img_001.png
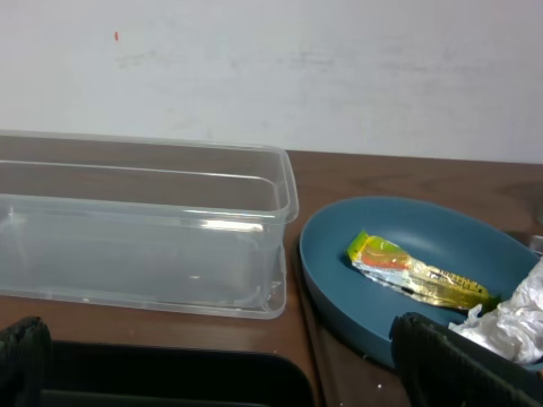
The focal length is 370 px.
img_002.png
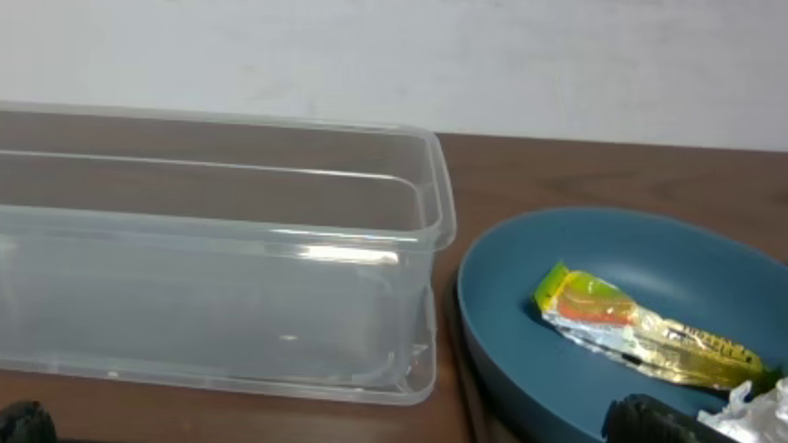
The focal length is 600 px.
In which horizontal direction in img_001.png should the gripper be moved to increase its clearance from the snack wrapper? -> left
